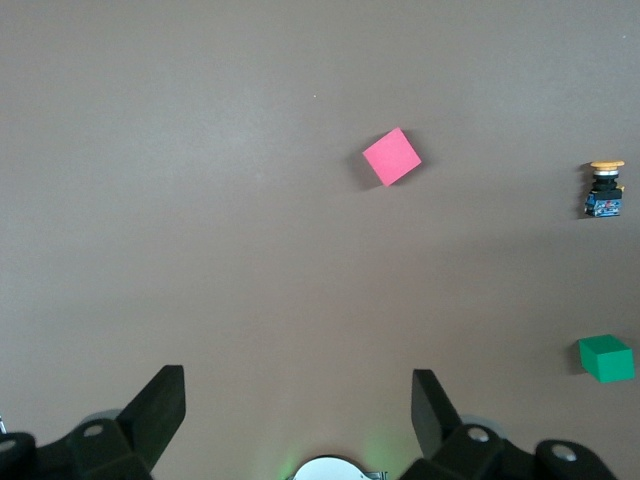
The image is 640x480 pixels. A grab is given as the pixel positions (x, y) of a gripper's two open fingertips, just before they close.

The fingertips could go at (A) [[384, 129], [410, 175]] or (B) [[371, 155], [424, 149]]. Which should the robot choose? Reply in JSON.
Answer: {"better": "A", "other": "finger_hits_object"}

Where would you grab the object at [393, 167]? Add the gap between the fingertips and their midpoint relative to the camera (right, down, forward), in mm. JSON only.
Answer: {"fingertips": [[367, 173], [413, 140]], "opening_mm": 81, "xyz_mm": [99, -127, 569]}

